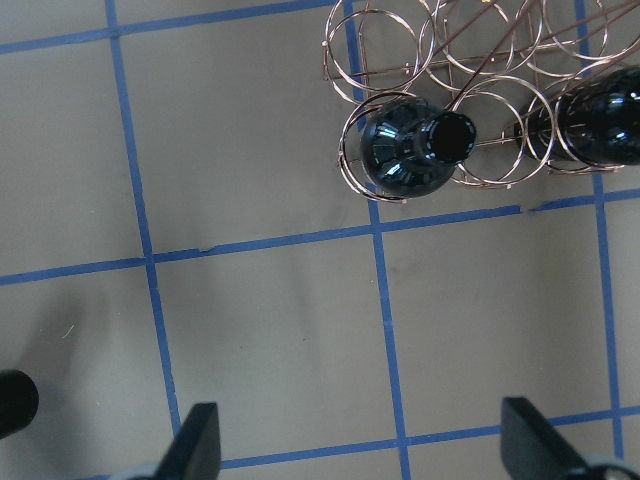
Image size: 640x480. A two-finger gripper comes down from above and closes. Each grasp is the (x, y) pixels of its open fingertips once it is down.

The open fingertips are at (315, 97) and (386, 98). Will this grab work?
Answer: Yes

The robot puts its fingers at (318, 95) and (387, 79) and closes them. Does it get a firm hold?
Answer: No

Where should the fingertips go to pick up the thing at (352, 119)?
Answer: [[333, 118], [383, 113]]

